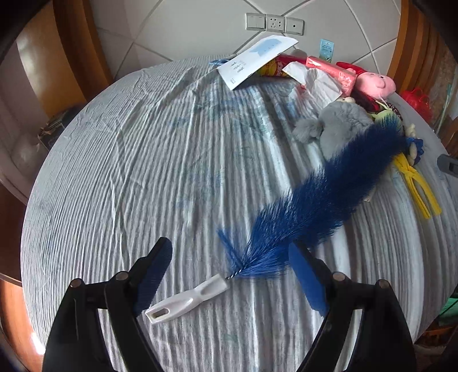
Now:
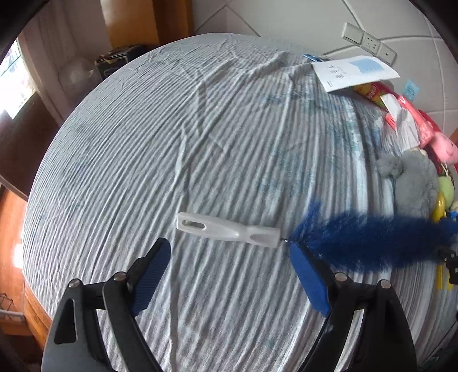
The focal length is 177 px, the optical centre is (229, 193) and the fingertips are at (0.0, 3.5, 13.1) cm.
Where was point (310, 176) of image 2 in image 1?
[220, 177]
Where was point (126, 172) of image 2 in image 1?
[81, 231]
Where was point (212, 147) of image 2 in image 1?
[134, 186]
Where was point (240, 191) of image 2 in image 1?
[160, 215]
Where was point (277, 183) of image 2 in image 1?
[189, 196]
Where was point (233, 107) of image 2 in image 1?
[145, 144]
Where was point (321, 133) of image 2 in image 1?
[226, 133]
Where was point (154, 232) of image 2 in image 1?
[110, 269]
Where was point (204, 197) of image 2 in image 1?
[136, 230]
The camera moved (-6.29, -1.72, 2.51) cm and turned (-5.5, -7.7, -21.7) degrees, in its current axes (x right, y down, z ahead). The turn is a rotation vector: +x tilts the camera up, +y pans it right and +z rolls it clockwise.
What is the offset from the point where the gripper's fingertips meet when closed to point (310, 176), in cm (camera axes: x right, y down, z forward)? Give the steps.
Match in image 1: (220, 177)
Lens distortion: too large to triangulate
Depth ~ 18.2 cm
Right of the camera ~ 9.1 cm
Down from the camera ~ -1.9 cm
Offset = (right, down, depth) - fingertips = (9.1, -1.9, 18.2) - (0.0, 3.5, 13.1) = (9.1, -5.4, 5.1) cm
If I closed now, would that point be between the fingertips? no
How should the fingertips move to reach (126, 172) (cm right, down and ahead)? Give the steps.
Match in image 1: (81, 231)
Lens distortion: too large to triangulate
Depth ~ 18.1 cm
Right of the camera ~ -12.1 cm
Down from the camera ~ -2.4 cm
Offset = (right, down, depth) - fingertips = (-12.1, -2.4, 18.1) - (0.0, 3.5, 13.1) = (-12.1, -5.9, 5.0) cm
If I closed now, would that point be between the fingertips? no
